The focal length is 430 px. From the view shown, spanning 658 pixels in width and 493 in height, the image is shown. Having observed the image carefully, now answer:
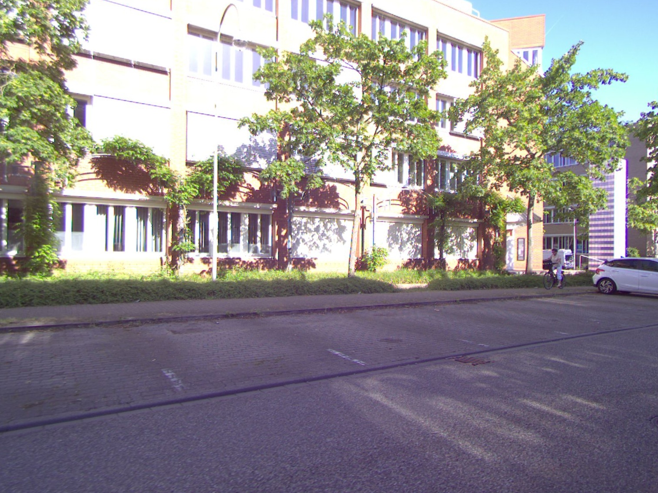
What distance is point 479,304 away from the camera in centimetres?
1240

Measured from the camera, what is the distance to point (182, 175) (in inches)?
622

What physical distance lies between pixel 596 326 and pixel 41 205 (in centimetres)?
1547

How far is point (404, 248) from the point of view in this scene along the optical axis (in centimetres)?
2369

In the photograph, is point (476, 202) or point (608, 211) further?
point (608, 211)

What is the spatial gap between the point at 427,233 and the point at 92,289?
706 inches

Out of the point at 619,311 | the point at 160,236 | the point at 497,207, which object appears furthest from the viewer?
the point at 497,207

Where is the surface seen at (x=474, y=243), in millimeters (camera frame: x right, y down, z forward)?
(8841, -171, 26834)

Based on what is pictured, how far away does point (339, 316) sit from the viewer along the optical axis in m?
9.79

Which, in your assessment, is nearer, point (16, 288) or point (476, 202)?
point (16, 288)

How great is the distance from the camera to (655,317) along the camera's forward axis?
36.0ft

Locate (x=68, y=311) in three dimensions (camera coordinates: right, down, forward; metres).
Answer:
(-5.36, 1.28, 8.53)

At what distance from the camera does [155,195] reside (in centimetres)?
1591

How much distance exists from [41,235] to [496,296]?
14.6 meters

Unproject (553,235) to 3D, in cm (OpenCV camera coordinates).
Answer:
(3061, -142, 6085)

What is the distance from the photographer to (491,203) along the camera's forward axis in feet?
85.2

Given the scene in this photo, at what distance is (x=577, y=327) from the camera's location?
9117mm

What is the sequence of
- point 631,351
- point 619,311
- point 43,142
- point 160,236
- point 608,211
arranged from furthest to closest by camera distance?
point 608,211, point 160,236, point 619,311, point 43,142, point 631,351

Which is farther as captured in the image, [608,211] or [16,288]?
[608,211]

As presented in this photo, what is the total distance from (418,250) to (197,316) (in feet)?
56.5

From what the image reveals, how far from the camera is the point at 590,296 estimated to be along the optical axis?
15.3 metres

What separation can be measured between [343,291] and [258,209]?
6463 mm

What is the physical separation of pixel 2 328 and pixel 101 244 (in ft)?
30.4
